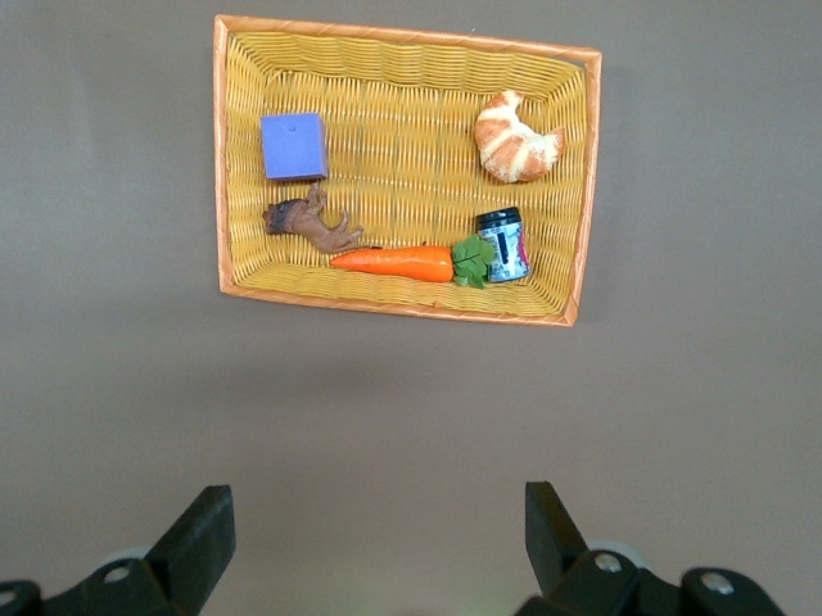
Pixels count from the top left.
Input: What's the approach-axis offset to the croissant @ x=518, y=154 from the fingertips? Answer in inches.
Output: 15.1
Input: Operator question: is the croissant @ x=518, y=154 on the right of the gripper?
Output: Yes.
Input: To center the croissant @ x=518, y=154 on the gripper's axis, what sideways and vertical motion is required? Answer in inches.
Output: right: 4.9 and up: 7.1
